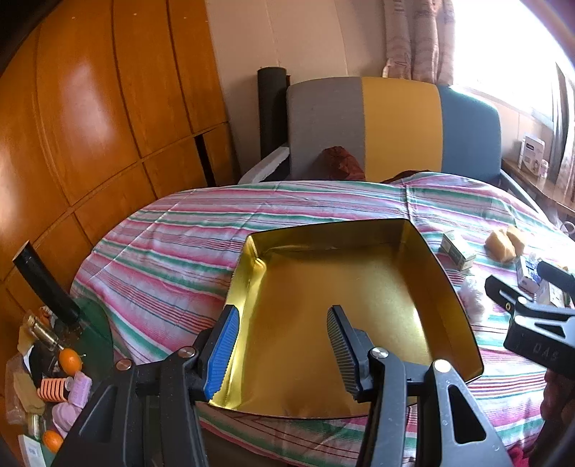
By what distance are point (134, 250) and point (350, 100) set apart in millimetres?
1038

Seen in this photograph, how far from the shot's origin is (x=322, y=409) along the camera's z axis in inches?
7.24

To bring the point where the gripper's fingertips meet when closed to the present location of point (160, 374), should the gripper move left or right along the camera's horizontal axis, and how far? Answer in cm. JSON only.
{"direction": "left", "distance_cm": 4.6}

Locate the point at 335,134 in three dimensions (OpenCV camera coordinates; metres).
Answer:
(0.247, -0.541, 0.914)

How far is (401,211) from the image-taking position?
1.421ft

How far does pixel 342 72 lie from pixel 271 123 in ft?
1.71

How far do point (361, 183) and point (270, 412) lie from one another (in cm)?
55.4

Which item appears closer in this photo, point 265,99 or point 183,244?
point 183,244

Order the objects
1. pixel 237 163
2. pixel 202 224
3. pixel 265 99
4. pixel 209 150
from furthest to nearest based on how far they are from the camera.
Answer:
pixel 237 163 → pixel 209 150 → pixel 265 99 → pixel 202 224

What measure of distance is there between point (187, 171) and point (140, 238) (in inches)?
25.51

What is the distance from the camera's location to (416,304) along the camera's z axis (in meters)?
0.26

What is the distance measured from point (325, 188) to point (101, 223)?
0.81 metres

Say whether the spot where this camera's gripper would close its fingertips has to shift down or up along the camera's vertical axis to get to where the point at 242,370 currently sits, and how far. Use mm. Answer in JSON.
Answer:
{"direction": "down", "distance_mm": 109}

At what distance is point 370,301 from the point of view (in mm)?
280

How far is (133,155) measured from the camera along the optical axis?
0.71 metres

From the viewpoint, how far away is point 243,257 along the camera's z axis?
33.1 cm

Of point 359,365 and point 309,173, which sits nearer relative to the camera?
point 359,365

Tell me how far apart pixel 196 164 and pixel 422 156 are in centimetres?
115.8

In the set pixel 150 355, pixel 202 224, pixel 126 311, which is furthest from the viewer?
pixel 202 224

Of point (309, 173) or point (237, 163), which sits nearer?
point (309, 173)

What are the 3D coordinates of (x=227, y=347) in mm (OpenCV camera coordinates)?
(-25, 44, 91)

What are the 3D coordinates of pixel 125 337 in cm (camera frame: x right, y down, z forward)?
(-25.8, 14.2, 27.3)

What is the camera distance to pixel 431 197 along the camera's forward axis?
1.487 ft

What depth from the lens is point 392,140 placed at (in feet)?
2.69

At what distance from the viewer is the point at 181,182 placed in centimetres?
101.6

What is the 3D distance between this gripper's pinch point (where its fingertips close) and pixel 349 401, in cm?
15.3

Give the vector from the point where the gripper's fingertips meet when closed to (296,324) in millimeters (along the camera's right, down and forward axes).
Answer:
(18, 61, 144)
